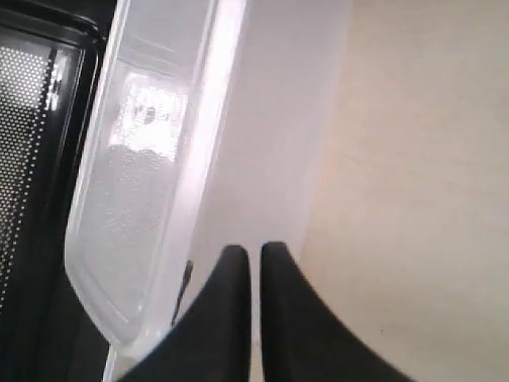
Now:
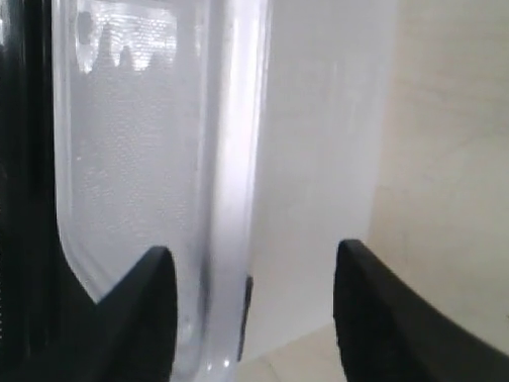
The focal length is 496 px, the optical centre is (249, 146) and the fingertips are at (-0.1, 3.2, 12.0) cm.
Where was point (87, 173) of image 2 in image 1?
[97, 194]
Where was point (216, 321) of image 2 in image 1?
[157, 292]
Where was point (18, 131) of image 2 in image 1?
[48, 181]
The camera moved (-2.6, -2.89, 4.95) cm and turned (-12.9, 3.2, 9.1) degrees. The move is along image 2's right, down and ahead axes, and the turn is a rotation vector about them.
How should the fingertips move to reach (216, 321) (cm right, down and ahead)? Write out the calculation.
In image 1: (157, 292)
Lens distortion: small
With the camera's turn undone = (157, 292) rotated by (12.9, -3.2, -9.1) degrees = (147, 192)
Parallax in y = 192 - 321 = -129 px
Pixels from centre = 192 - 146 = 46 px
Depth = (focal length × move down - pixels from centre × move ahead) / parallax = (496 × (-2.89) - 46 × 4.95) / (-129) = (-1433.44 - 227.7) / (-129) = -1661.14 / (-129) = 12.9 cm
Right of the camera = (x - centre x) × depth / focal length = (216 - 249) × 12.9 / 496 = -0.9 cm
Down from the camera = (y - centre y) × depth / focal length = (321 - 146) × 12.9 / 496 = 4.6 cm
From the fingertips = (right, down, depth) - fingertips = (-0.9, 4.6, 12.9) - (-0.1, 3.2, 12.0) = (-0.8, 1.4, 0.9) cm
Between the fingers? maybe
